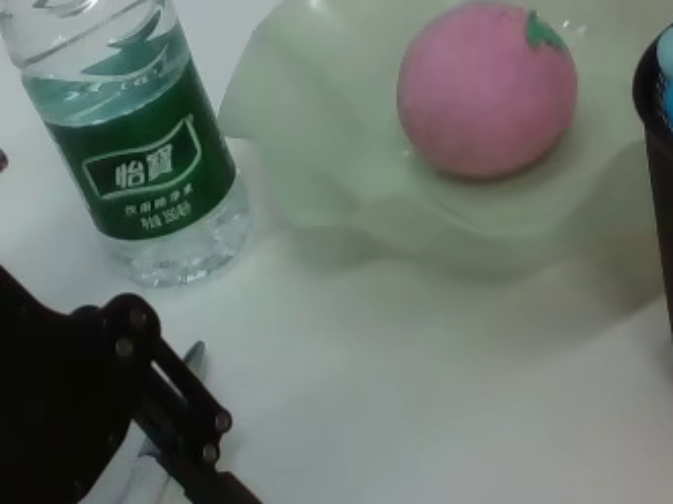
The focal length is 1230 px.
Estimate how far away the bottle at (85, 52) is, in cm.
42.0
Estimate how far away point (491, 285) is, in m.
0.419
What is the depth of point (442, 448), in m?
0.371
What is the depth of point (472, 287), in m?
0.421
